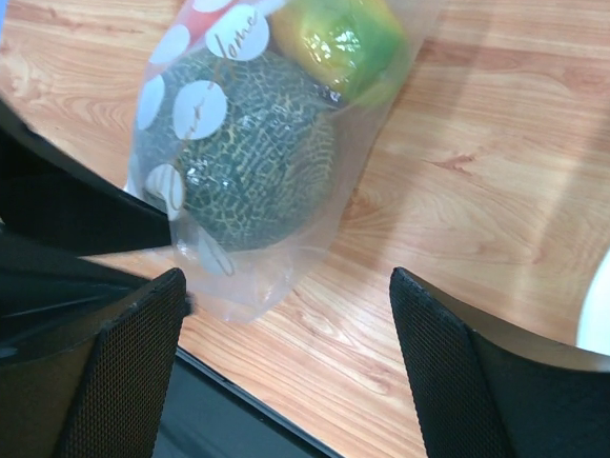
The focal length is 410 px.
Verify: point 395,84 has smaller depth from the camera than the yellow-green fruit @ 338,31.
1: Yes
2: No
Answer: 2: No
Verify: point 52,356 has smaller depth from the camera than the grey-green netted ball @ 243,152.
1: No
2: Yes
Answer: 2: Yes
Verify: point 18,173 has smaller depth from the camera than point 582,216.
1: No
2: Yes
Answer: 2: Yes
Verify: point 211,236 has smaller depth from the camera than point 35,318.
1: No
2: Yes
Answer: 1: No
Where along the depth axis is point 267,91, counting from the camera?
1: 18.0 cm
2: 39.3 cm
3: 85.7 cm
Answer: 1: 18.0 cm
